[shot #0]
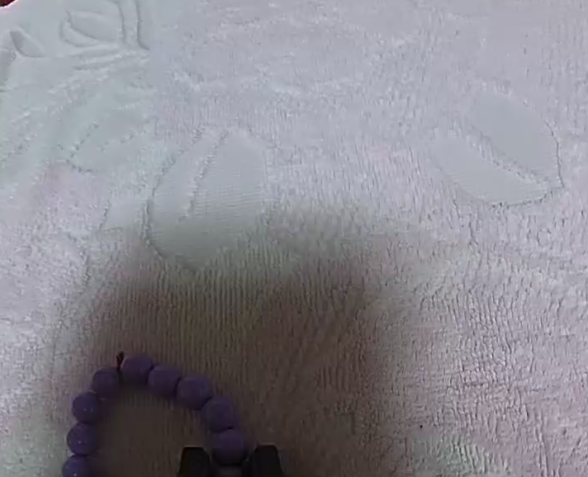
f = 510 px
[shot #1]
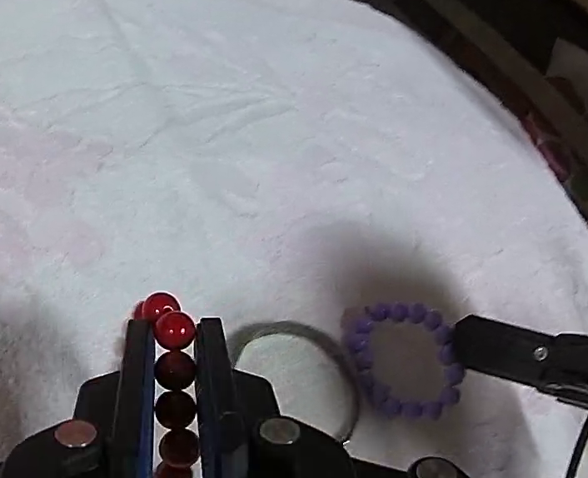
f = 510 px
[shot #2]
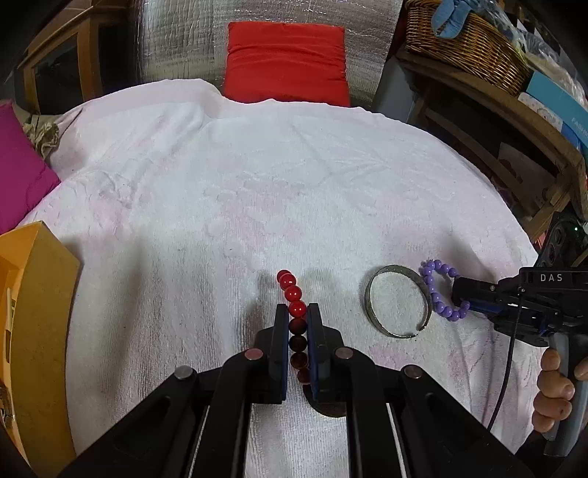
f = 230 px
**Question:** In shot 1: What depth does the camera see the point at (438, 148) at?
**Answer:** About 43.2 centimeters.

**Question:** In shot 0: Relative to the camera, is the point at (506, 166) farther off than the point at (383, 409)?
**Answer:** yes

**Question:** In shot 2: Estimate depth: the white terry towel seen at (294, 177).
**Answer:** Somewhere near 24.1 centimeters.

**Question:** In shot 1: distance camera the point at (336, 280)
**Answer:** About 25.9 centimeters from the camera.

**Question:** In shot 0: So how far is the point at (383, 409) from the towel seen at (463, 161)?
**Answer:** Looks like 8.4 centimeters.

